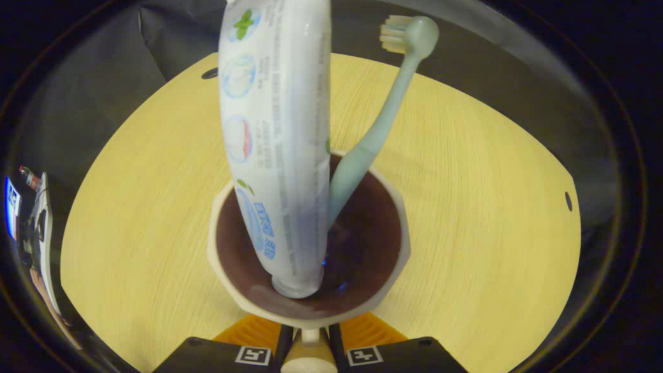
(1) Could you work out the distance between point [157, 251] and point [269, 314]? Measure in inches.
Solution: Taking depth into account, point [157, 251] and point [269, 314] are 8 inches apart.
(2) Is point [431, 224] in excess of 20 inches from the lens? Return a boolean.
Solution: false
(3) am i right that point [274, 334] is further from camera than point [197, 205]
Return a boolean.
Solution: false
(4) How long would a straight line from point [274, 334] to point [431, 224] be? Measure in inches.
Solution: Measured in 3D, the distance from point [274, 334] to point [431, 224] is 7 inches.
